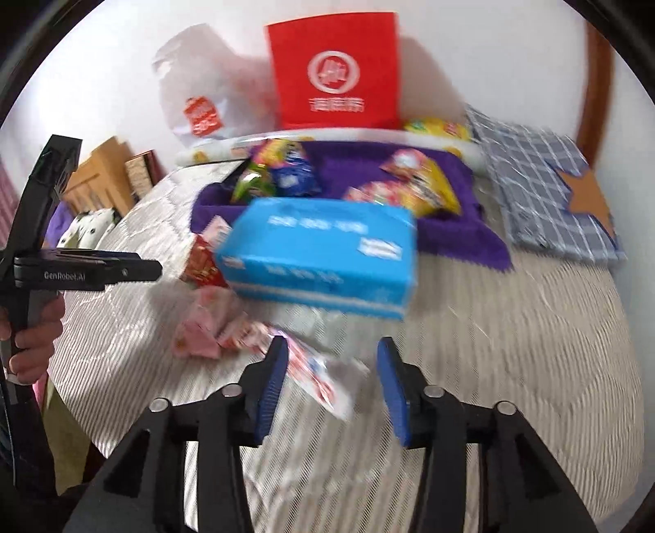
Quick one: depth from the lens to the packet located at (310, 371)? Approximately 6.6 inches
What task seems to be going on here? Someone seems to be using grippers to pick up or sort snack packets on a covered surface.
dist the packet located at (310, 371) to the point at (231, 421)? Approximately 4.3 inches
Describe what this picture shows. Black gripper jaws with blue tips reach over a ribbed, cream-coloured cover holding a blue box, colourful snack packets and a purple cloth-lined tray, with a red bag and a clear plastic bag behind and a hand holding another black device at the left.
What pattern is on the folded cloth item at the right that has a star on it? A white grid on grayish blue
